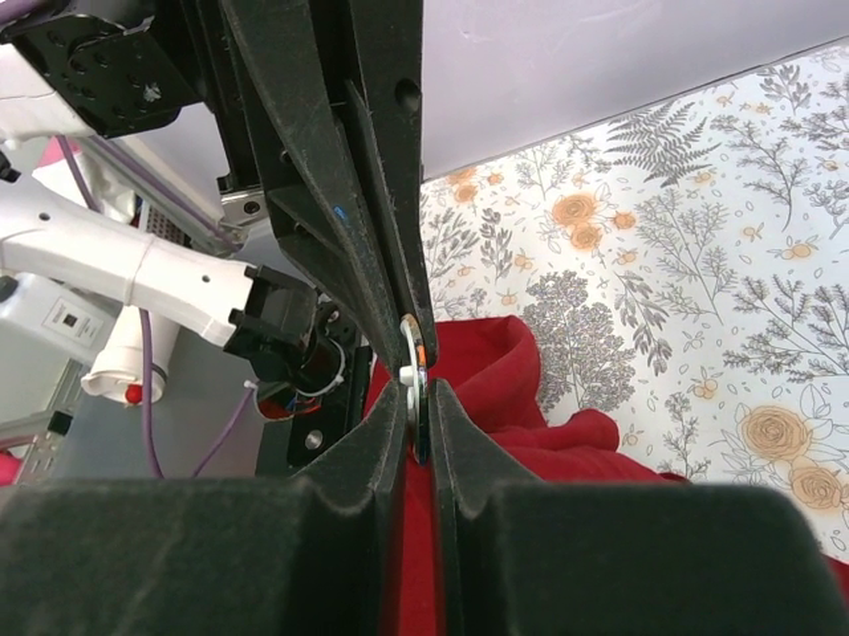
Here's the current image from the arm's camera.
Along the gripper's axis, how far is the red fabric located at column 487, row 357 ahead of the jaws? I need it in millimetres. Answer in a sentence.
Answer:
The axial distance from the jaws to the red fabric located at column 487, row 357 is 209 millimetres.
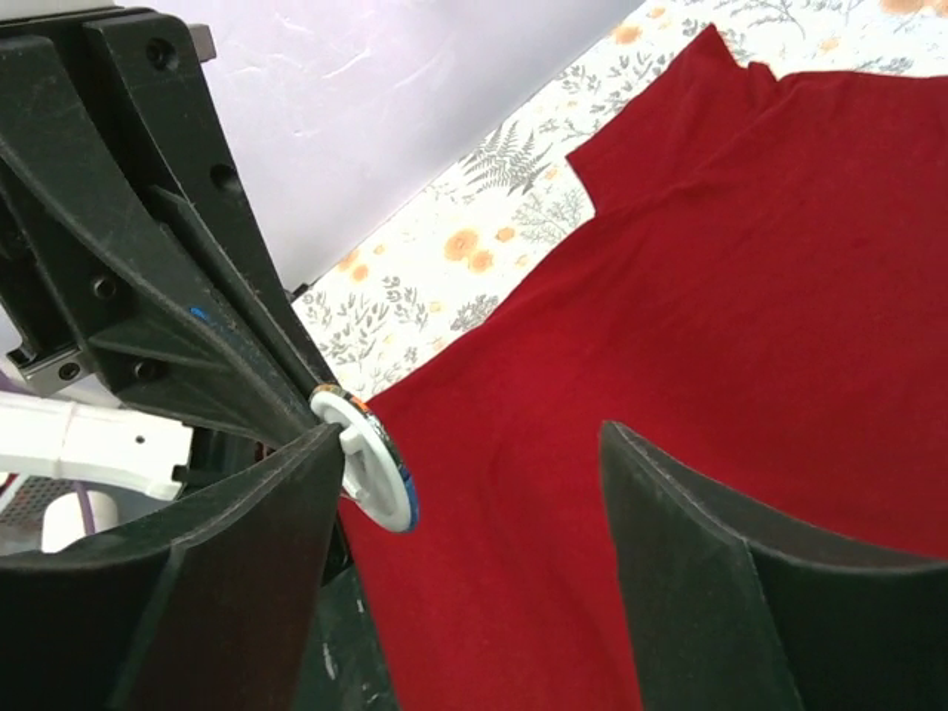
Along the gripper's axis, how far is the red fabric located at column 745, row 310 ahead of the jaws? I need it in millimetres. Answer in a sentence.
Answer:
The axial distance from the jaws to the red fabric located at column 745, row 310 is 235 millimetres.
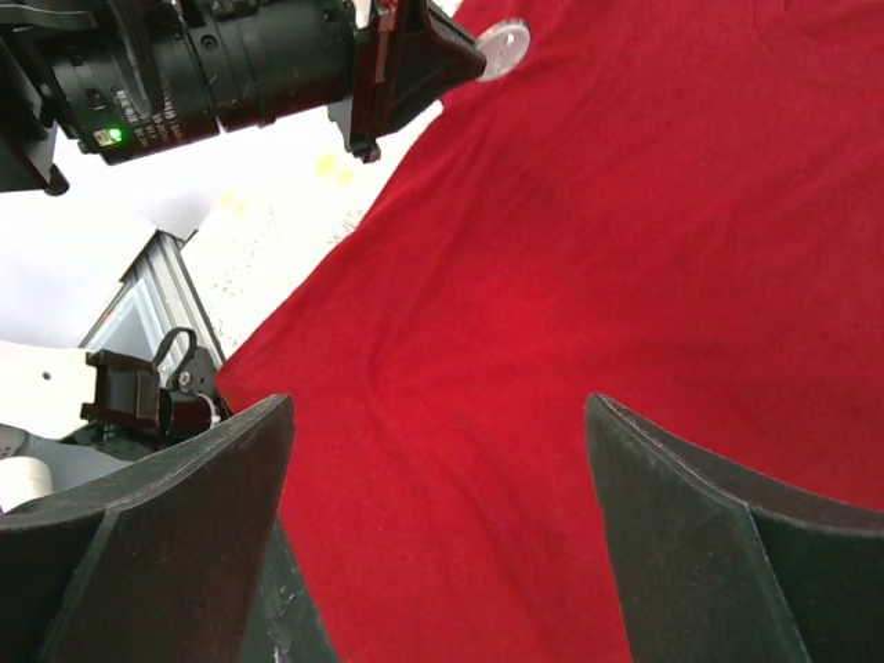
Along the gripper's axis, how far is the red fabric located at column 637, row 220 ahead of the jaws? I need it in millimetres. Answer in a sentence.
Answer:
The axial distance from the jaws to the red fabric located at column 637, row 220 is 234 millimetres.
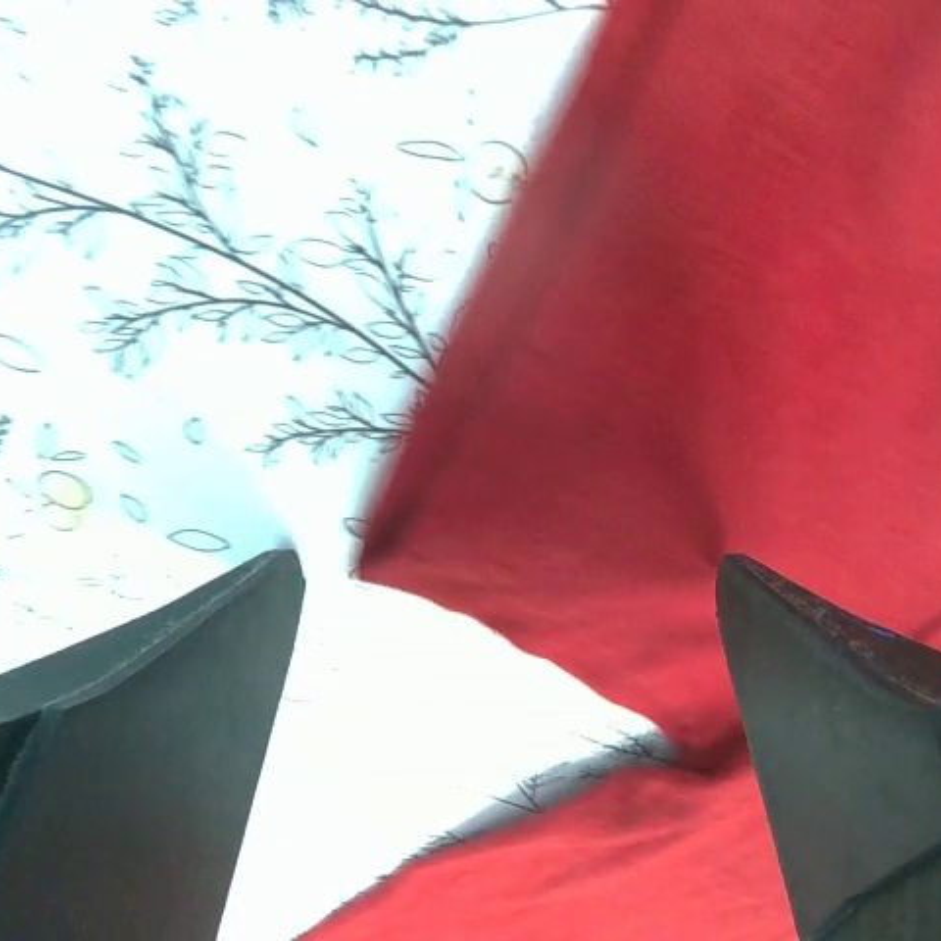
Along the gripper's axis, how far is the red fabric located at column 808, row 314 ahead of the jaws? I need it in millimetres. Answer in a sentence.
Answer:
The axial distance from the jaws to the red fabric located at column 808, row 314 is 24 millimetres.
